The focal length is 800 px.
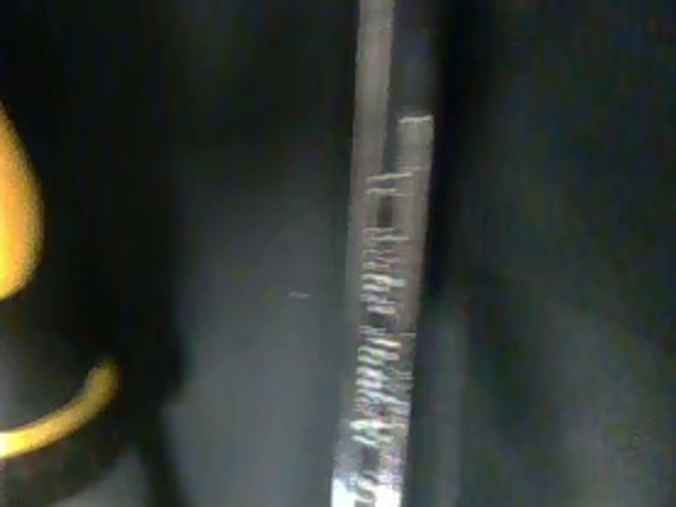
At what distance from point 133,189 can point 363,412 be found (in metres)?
0.05

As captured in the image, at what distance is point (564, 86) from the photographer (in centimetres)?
10.3

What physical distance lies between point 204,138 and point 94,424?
1.72 inches

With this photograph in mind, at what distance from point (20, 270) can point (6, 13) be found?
0.04 m

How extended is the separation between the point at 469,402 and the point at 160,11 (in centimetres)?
7.6

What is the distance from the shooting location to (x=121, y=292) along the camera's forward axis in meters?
0.11

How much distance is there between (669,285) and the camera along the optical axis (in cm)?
9.2

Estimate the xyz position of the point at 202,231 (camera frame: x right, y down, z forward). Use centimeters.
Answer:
(-2.0, -0.3, 11.7)

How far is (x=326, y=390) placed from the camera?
129 millimetres

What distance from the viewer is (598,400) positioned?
10.3 cm

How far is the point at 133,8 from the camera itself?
107mm

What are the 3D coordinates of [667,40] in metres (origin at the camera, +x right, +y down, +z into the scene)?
(0.033, -0.022, 0.090)

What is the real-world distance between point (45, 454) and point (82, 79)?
0.167 ft

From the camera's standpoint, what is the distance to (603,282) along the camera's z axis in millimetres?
101

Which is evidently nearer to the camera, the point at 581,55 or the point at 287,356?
the point at 581,55

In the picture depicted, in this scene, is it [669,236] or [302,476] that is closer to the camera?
[669,236]

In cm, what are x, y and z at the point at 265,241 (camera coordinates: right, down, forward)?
(-1.1, -0.2, 12.1)

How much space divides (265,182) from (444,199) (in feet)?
0.09

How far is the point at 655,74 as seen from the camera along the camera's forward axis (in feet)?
0.30

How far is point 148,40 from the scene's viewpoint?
0.357 feet
